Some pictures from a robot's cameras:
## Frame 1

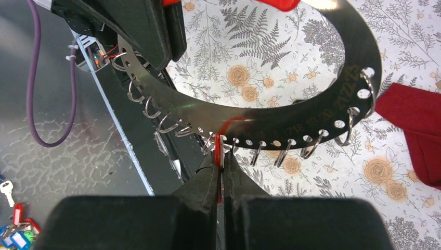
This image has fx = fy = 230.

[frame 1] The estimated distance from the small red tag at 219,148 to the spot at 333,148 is 32 centimeters.
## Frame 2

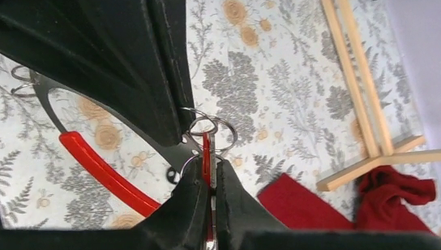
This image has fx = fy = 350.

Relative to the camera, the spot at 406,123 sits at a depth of 66 centimeters.
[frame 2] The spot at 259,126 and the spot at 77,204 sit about 25 centimeters from each other.
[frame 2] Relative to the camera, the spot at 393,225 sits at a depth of 54 centimeters.
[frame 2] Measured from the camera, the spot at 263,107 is 50 centimeters away.
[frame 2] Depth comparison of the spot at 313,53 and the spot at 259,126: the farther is the spot at 313,53.
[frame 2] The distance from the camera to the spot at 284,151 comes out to 50 centimeters.
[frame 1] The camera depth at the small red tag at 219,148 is 13 centimeters.
